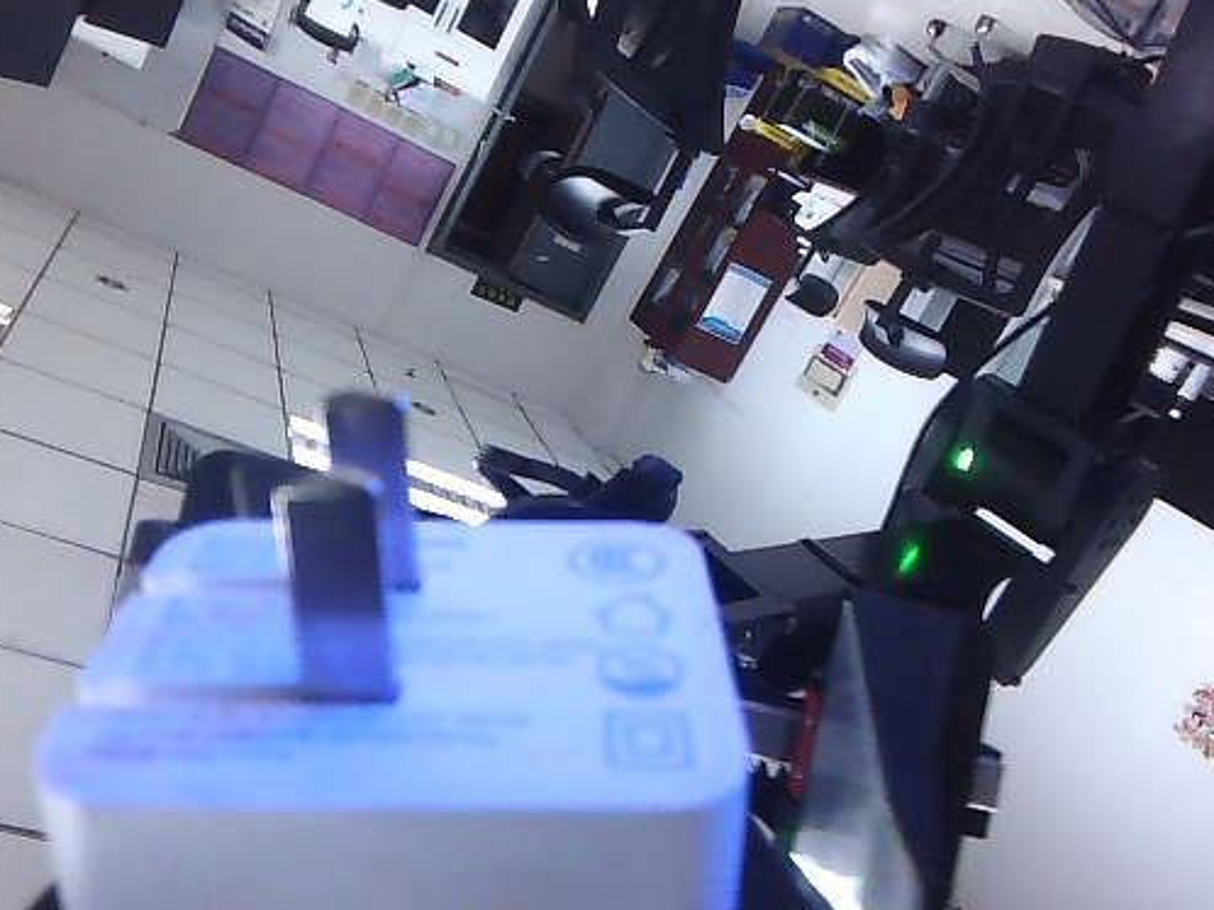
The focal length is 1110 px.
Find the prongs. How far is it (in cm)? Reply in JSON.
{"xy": [335, 572], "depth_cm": 7.8}
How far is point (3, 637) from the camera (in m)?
2.633
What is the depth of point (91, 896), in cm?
7.2
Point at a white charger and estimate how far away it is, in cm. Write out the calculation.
Pixel: (408, 757)
Endpoints: (84, 669), (730, 669)
Span in the image = 730 − 84 = 646 px
True span ≈ 4.6 cm
Distance = focal length × true span ÷ span in the image = 1110 × 4.6 ÷ 646 = 7.9 cm
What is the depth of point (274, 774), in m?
0.072
